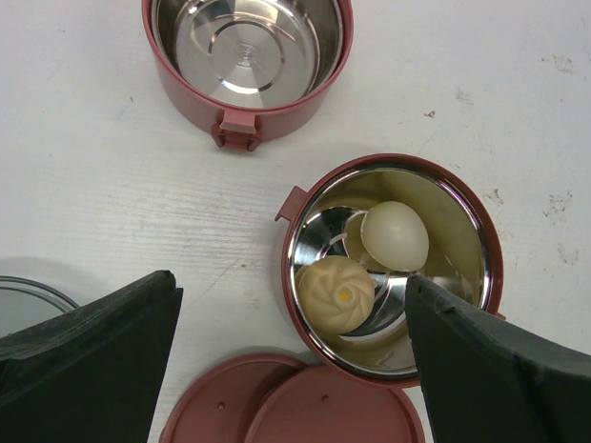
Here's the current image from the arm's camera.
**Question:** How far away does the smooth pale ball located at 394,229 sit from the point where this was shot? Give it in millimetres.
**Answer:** 307 mm

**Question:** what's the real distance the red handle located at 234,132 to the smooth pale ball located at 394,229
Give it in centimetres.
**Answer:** 13.7 cm

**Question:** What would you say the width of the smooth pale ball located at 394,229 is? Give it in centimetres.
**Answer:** 5.0 cm

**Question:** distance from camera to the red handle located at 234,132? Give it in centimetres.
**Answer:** 29.8 cm

